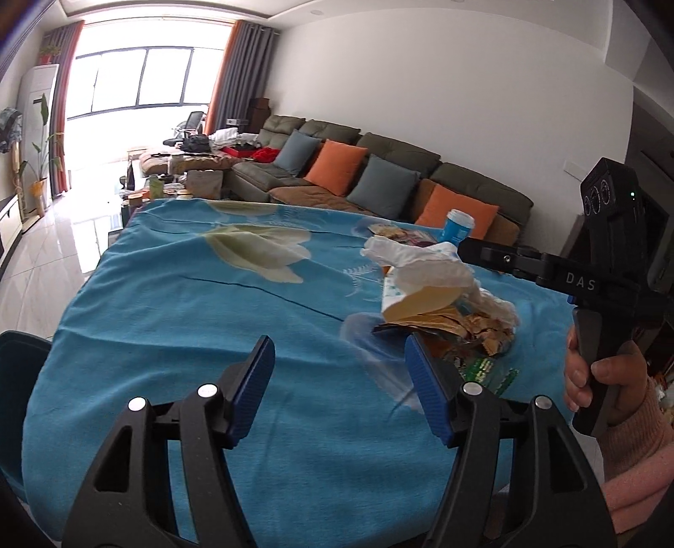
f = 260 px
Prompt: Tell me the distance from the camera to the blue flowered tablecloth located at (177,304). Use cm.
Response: About 20.2 cm.

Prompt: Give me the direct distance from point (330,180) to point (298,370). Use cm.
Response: About 190.1 cm.

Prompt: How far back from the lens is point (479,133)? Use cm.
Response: About 149.3 cm.

